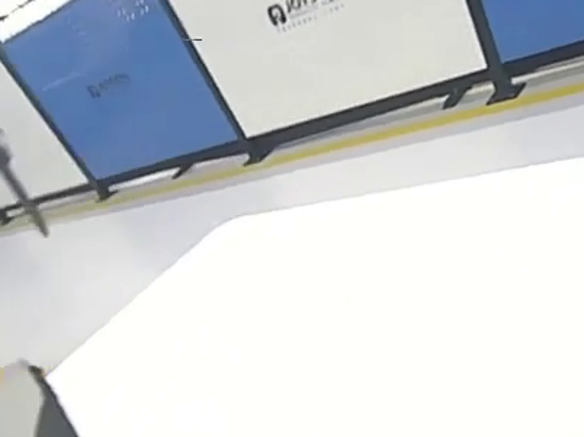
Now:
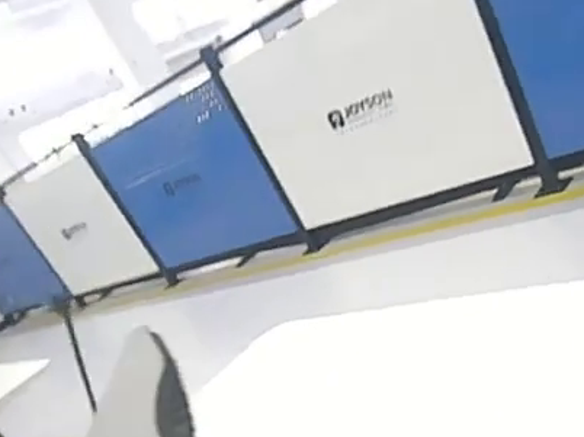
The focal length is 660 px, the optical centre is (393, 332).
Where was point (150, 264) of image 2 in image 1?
[77, 176]
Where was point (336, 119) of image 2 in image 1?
[276, 14]
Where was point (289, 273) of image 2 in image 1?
[231, 184]
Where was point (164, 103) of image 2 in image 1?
out of view
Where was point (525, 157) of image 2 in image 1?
[477, 61]
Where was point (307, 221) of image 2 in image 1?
[247, 128]
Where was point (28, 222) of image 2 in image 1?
out of view
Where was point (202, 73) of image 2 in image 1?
out of view
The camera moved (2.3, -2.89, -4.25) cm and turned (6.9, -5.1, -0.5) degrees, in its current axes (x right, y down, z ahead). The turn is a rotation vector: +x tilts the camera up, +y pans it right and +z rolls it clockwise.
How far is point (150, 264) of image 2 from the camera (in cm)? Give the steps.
Match in image 1: (77, 176)
Lens distortion: too large to triangulate
Depth ≈ 403.2 cm
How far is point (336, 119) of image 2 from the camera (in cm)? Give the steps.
Match in image 1: (276, 14)
Lens distortion: small
Corrected for the turn = (276, 14) rotated by (-6.9, 5.1, 0.5) degrees = (342, 109)
Shift in y = 109 − 119 = -10 px
Pixels from centre = 109 − 332 = -223 px
Depth = (focal length × move down − pixels from centre × move ahead) ÷ shift = (660 × (-2.89) − (-223) × (-4.25)) ÷ (-10) = (-1907.4 − 947.75) ÷ (-10) = -2855.15 ÷ (-10) = 285.5 cm
